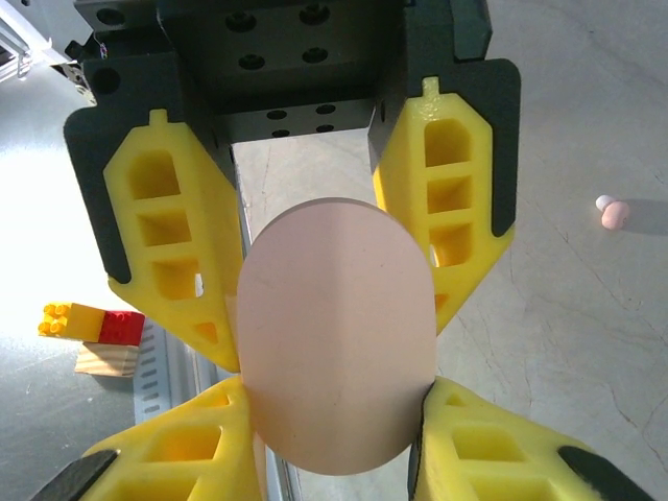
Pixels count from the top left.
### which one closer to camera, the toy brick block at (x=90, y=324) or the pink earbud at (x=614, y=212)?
pink earbud

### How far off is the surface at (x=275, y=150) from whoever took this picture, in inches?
17

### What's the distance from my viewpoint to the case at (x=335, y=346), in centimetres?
8

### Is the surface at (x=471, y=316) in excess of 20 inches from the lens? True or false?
False

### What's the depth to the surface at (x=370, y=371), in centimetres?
8

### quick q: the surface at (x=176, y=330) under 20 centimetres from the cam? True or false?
True

